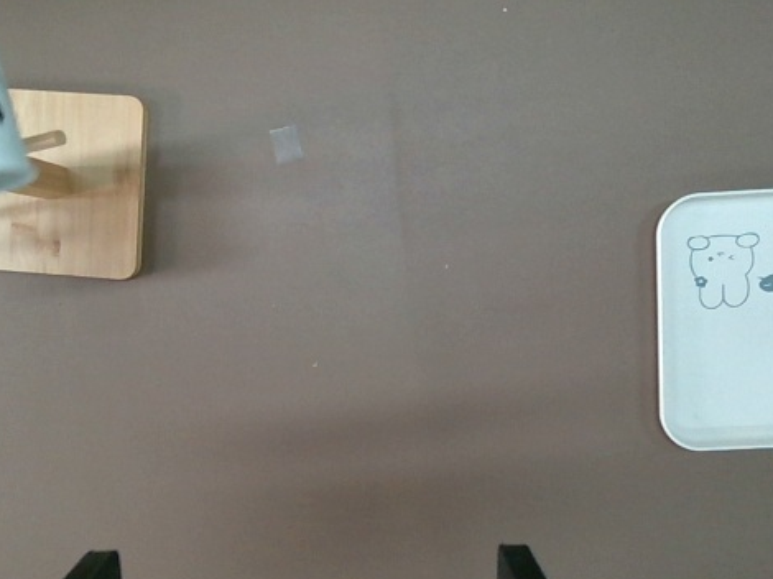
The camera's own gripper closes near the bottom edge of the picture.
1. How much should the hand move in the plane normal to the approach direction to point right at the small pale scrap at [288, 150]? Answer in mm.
47 mm left and 176 mm up
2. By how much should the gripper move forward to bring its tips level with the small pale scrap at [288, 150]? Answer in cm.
40.7 cm
